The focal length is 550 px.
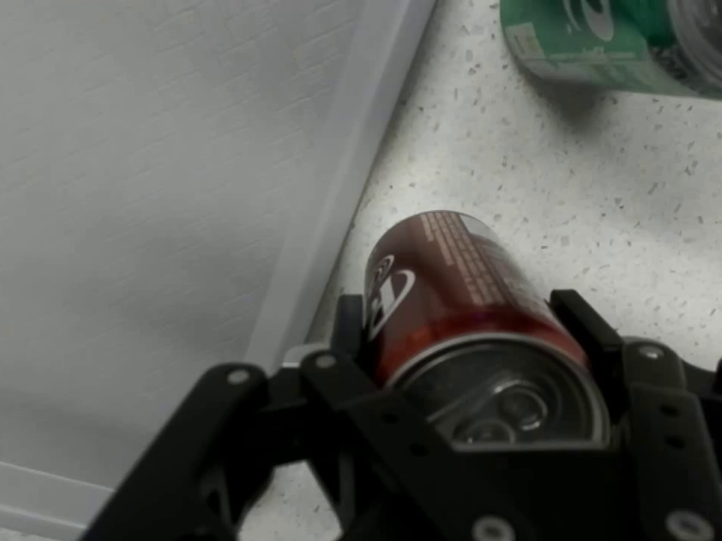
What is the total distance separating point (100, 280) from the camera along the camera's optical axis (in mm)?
219

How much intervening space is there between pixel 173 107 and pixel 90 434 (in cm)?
14.9

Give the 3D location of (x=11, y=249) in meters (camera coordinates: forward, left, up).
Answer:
(0.212, 0.136, 0.008)

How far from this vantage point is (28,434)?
0.242 meters

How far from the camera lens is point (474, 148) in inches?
8.38

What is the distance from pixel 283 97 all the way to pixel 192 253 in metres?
0.071

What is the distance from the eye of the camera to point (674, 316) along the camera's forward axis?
0.801 feet

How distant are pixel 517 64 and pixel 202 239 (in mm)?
137

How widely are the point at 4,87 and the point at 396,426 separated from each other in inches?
7.45

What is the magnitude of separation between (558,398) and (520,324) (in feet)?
0.068

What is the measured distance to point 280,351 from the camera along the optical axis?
21.9 cm

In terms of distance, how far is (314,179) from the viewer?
0.682 feet

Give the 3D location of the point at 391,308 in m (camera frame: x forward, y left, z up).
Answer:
(0.147, -0.008, -0.010)

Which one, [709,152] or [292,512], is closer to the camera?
[709,152]

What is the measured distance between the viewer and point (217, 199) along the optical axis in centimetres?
21.0

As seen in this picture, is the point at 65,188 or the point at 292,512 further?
the point at 292,512

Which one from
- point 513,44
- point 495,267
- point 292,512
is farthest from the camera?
point 292,512

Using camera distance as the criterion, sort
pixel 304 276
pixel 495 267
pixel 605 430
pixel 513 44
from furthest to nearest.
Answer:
pixel 304 276, pixel 513 44, pixel 495 267, pixel 605 430

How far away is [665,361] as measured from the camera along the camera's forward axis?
0.121 m

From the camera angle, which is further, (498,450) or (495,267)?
(495,267)

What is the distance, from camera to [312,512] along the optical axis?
0.885 ft

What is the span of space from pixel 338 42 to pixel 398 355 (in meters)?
0.121

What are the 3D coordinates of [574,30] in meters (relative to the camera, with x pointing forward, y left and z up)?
(0.141, -0.055, 0.062)
